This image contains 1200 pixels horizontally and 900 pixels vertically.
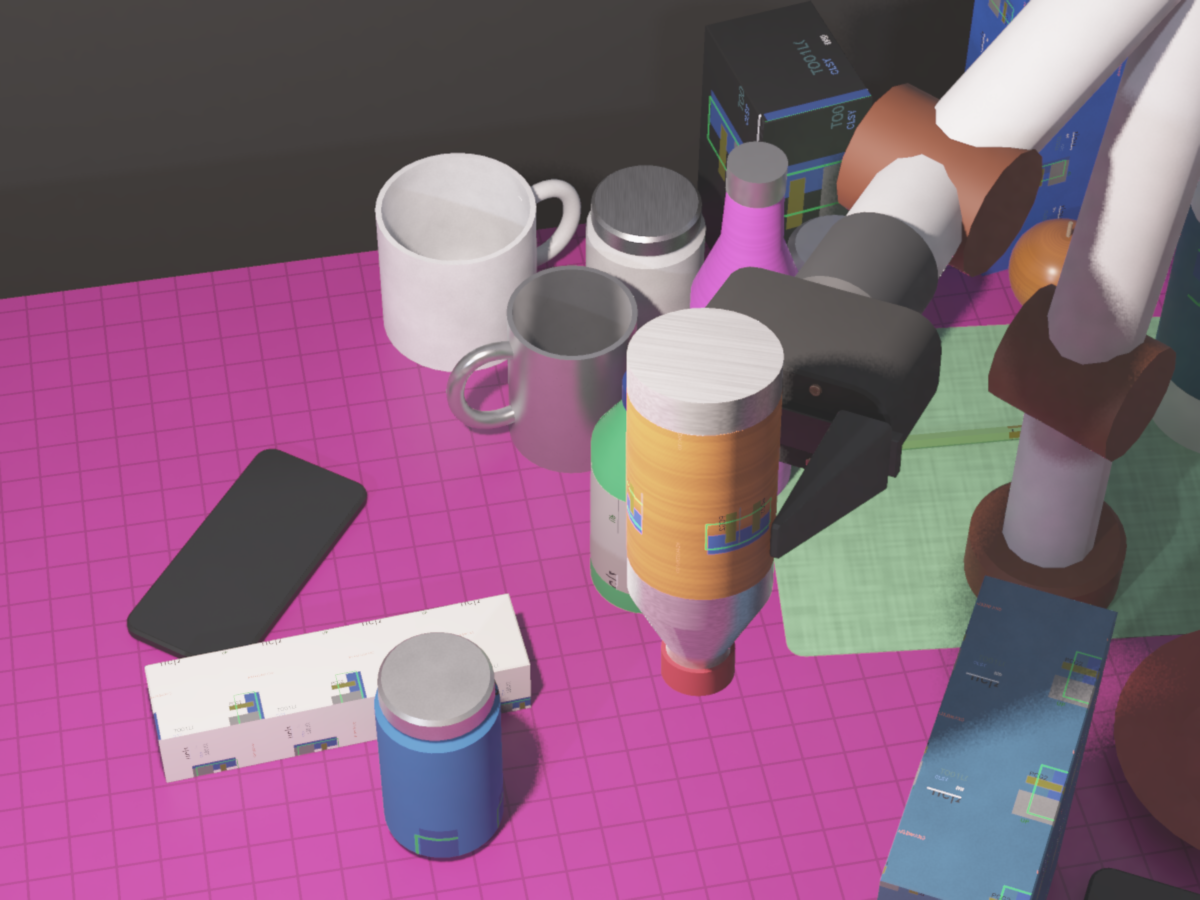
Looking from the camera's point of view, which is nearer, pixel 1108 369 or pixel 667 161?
pixel 1108 369

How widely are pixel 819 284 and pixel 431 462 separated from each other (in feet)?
1.45

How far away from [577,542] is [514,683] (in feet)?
0.39

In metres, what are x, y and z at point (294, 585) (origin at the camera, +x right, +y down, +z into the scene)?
(-0.162, 0.072, 1.477)

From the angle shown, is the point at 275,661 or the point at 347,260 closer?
the point at 275,661

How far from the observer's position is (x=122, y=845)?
4.522ft

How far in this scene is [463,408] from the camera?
1.51 metres

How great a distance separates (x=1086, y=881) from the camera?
136.9 cm

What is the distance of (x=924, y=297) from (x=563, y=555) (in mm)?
377

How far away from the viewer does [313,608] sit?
4.845 feet

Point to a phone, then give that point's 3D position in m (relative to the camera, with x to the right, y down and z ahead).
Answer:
(248, 557), at (-0.188, 0.058, 1.489)

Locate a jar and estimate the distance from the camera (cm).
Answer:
[439, 744], 130.0 cm

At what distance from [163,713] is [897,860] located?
0.42m

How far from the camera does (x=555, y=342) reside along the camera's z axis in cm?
155.7

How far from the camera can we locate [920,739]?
1.42 meters

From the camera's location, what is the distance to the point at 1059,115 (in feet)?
4.01

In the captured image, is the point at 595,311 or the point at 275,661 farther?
the point at 595,311

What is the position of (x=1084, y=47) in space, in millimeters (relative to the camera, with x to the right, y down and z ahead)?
(210, -175, 1205)

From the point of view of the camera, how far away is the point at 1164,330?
5.010 ft
